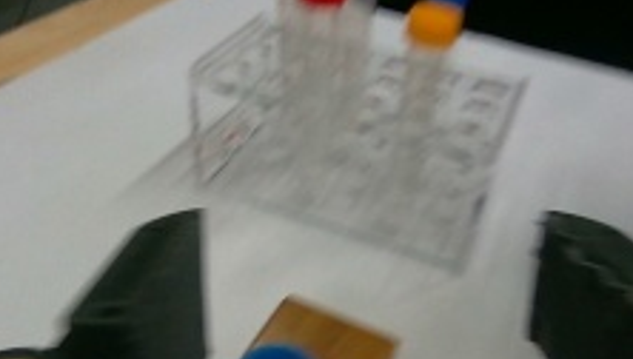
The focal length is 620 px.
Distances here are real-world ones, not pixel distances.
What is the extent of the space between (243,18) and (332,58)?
0.898ft

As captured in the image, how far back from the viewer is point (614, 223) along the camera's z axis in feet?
1.14

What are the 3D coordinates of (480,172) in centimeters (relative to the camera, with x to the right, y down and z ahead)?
(7.2, -0.3, 27.4)

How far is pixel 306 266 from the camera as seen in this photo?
30.5 cm

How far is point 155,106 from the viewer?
0.42 m

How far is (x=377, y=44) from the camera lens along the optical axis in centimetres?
51.2

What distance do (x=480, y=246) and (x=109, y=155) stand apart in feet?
0.72

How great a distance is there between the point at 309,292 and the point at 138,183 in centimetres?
12.5

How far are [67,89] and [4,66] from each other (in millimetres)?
97

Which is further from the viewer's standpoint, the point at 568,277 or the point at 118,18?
the point at 118,18

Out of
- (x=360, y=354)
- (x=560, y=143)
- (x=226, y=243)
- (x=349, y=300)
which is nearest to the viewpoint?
(x=360, y=354)

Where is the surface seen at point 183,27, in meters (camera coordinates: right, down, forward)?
(-0.109, -0.125, 0.523)

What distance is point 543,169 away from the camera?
0.39 meters

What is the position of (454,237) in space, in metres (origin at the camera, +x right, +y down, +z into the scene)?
(0.070, 0.030, 0.313)

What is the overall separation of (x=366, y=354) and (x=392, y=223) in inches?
6.81

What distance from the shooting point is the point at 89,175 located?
13.94 inches

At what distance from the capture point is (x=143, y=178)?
356 mm

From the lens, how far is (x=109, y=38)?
49.8 centimetres

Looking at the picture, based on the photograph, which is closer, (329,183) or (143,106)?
(329,183)

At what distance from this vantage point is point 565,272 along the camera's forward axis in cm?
8.4

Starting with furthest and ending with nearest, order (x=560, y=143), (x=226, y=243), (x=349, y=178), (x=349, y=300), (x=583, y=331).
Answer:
(x=560, y=143) > (x=349, y=178) > (x=226, y=243) > (x=349, y=300) > (x=583, y=331)

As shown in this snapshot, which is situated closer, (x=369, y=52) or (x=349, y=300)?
(x=349, y=300)

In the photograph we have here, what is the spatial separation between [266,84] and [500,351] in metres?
0.17
